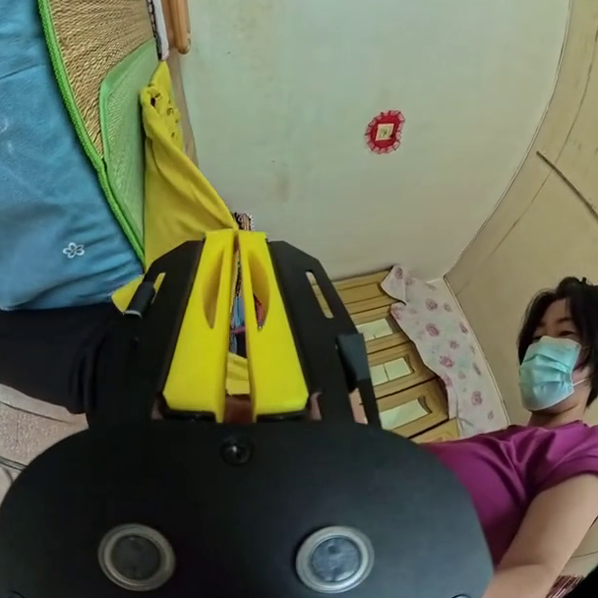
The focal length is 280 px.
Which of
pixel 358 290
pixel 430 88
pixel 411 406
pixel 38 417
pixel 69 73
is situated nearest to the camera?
pixel 69 73

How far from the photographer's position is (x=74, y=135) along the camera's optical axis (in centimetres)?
18.7

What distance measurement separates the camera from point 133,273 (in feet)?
1.313

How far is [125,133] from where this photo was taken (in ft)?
1.025

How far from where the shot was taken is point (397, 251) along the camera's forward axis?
312.4 centimetres

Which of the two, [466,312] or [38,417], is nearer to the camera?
[38,417]

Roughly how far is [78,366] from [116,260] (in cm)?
18.8

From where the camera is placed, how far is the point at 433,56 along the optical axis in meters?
1.289

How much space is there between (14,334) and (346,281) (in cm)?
312.3

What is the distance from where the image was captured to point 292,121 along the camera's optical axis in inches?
58.96

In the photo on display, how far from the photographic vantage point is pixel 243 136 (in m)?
1.491

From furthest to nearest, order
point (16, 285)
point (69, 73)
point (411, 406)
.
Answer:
point (411, 406)
point (16, 285)
point (69, 73)

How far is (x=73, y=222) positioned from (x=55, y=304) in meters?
0.262

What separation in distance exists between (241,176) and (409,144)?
1.344 metres

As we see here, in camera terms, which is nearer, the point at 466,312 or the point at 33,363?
the point at 33,363

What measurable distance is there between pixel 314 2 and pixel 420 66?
85.2cm

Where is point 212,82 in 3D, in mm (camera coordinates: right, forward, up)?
(-420, 1134, 1161)

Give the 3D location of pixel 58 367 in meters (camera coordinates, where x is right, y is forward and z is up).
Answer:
(-0.382, 0.340, -0.136)

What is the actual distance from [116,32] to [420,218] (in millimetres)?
2961

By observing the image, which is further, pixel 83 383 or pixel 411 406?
pixel 411 406

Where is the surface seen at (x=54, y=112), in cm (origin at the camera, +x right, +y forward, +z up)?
(-23.2, 15.3, 17.4)

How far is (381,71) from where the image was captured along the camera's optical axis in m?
1.330

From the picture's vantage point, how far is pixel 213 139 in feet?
4.733
